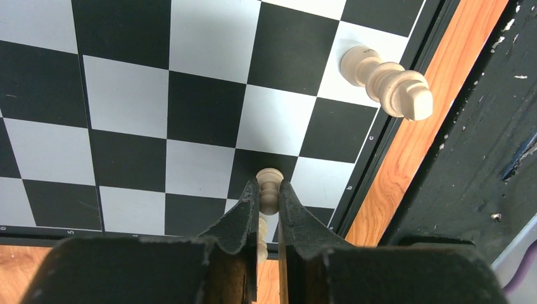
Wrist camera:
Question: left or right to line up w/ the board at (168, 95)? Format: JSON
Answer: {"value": "left"}

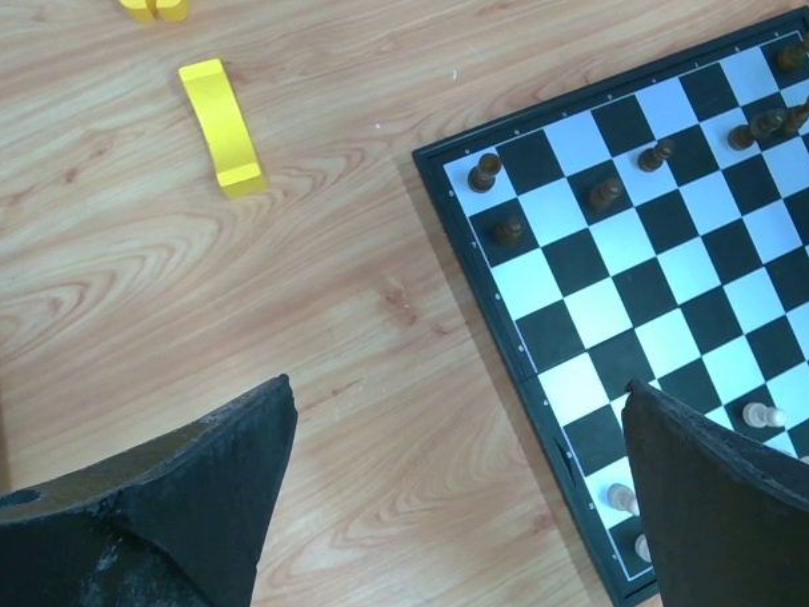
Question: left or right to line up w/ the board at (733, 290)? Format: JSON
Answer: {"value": "right"}

